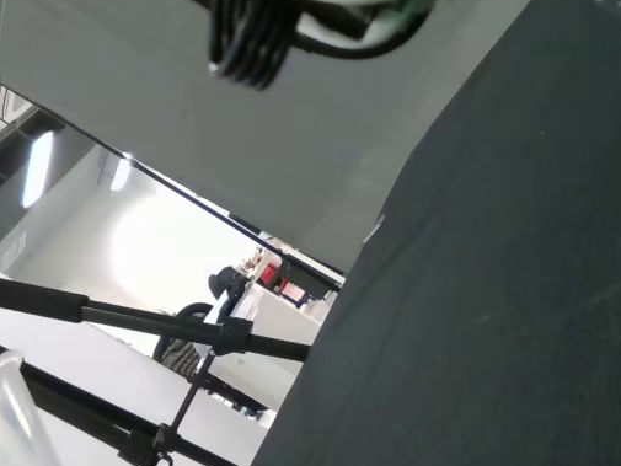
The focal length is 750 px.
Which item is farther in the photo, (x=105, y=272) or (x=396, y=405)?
(x=105, y=272)

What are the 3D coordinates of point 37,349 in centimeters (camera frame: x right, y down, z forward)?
(-73.1, 31.5, 204.8)

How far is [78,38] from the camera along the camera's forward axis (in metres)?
1.641

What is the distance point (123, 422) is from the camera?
0.864 meters

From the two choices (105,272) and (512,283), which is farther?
(105,272)

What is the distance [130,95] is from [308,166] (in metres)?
0.418

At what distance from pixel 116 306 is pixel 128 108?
101.8 centimetres

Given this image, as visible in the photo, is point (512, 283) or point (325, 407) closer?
point (512, 283)

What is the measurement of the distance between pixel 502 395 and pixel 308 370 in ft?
1.390

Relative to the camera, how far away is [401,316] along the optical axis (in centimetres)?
47.0

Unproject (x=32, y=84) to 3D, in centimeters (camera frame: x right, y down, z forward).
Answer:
(-62.5, -33.5, 174.5)

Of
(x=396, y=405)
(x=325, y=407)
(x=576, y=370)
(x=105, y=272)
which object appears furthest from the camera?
(x=105, y=272)

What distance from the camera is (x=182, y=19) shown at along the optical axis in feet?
5.123

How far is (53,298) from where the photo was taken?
784mm

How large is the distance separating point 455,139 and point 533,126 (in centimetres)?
23.3

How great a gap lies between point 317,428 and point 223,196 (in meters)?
1.340

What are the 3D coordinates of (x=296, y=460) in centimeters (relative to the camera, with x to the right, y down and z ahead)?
(-0.9, 15.3, 50.2)

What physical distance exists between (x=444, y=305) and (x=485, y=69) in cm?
44.6

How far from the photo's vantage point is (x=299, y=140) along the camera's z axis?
1.666 meters

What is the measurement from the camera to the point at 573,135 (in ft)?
1.203

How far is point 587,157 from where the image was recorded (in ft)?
1.083

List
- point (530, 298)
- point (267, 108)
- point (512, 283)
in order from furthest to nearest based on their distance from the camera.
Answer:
point (267, 108) → point (512, 283) → point (530, 298)

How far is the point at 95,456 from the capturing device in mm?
1695
